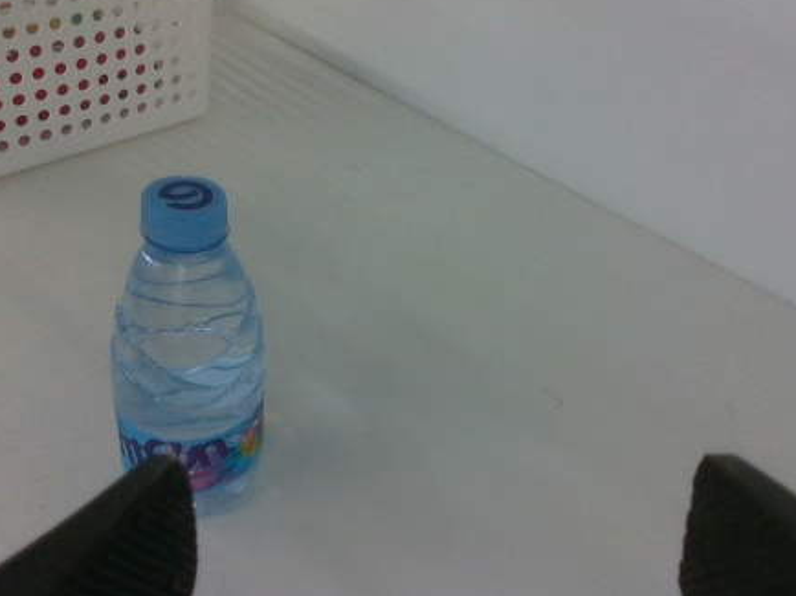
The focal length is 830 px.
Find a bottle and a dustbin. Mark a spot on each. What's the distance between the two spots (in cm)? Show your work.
Bottle: pixel (191, 347), depth: about 31.9 cm
Dustbin: pixel (35, 59), depth: about 55.3 cm
Gap in the image plane: about 23.8 cm
Depth gap = 55.3 - 31.9 = 23.4 cm
Total distance = sqrt(gap in the image plane^2 + depth gap^2) = sqrt(23.8^2 + 23.4^2) = 33.4 cm
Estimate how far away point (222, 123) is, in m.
0.70
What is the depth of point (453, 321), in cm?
54.0
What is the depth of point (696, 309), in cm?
58.3
